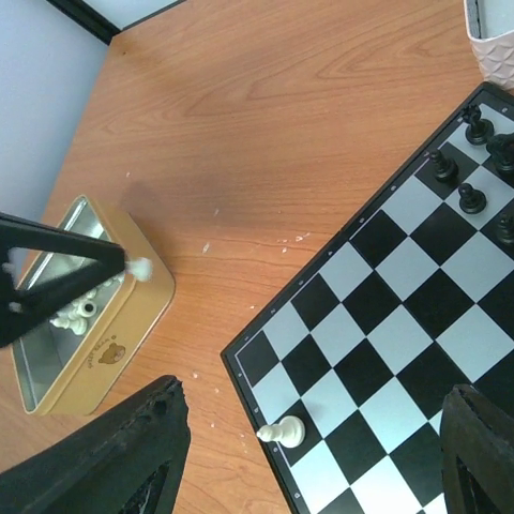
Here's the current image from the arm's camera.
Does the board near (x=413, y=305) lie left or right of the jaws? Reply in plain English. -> With respect to the fingers, the board is located on the right.
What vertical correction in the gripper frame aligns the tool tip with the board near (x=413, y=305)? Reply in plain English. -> For the arm to point straight at the board near (x=413, y=305), its up/down shift in the tool frame is 7.5 cm down.
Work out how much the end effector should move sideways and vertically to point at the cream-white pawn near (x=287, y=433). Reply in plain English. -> For a straight-on approach to the cream-white pawn near (x=287, y=433), shift the end effector 1.9 cm left and 15.2 cm down.
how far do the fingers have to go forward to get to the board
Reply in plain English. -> In the gripper's forward direction, the gap from the tips to the board measures 14.7 cm.
